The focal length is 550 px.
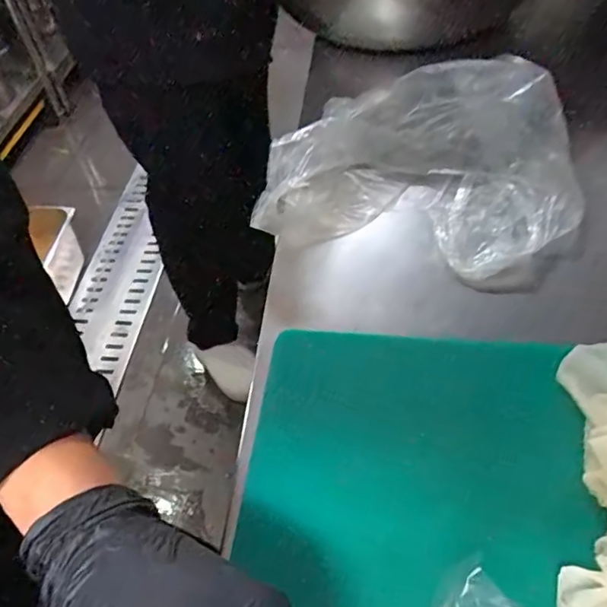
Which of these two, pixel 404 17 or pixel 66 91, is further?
pixel 66 91

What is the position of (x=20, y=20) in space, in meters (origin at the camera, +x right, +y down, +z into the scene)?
(-1.068, -1.068, 2.056)

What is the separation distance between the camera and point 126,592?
188 mm

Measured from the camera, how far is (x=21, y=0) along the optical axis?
2002mm

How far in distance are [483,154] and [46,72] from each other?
7.213 ft

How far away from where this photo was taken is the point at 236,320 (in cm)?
137.6

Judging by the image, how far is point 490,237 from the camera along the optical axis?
1.531 feet

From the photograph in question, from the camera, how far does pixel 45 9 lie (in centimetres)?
204.3

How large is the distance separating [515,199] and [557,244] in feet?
0.21

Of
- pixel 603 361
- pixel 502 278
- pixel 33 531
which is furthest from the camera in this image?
pixel 502 278

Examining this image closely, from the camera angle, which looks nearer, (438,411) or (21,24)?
(438,411)

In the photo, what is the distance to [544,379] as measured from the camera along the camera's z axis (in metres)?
0.35

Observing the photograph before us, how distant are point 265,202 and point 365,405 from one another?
19.2 centimetres

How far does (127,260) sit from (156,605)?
1.75 metres

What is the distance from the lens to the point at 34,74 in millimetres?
2193

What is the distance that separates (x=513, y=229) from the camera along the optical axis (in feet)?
1.57

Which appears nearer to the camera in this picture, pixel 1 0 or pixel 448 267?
pixel 448 267

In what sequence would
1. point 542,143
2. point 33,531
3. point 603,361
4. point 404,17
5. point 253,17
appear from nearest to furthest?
point 33,531, point 603,361, point 542,143, point 404,17, point 253,17

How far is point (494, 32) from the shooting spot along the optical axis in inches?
27.98

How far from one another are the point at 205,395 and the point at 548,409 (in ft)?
3.98

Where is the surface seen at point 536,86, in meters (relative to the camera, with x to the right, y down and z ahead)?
(0.227, -0.212, 0.532)

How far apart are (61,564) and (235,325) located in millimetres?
1172

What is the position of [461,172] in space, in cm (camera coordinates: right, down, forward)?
(15.1, -12.5, 52.2)
